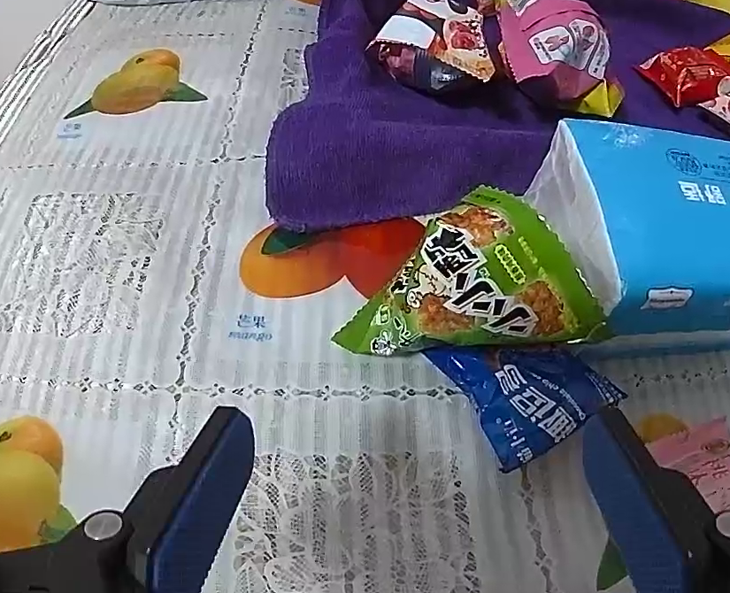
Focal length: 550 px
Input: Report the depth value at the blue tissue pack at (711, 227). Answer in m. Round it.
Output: 0.17 meters
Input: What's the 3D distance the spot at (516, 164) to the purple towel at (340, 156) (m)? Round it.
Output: 0.08 meters
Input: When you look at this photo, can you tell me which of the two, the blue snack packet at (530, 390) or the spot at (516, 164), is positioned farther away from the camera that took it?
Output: the spot at (516, 164)
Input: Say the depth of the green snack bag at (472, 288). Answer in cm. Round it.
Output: 17 centimeters
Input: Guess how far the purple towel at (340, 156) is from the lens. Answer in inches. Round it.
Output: 8 inches
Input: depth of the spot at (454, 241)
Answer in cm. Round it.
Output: 16 centimeters
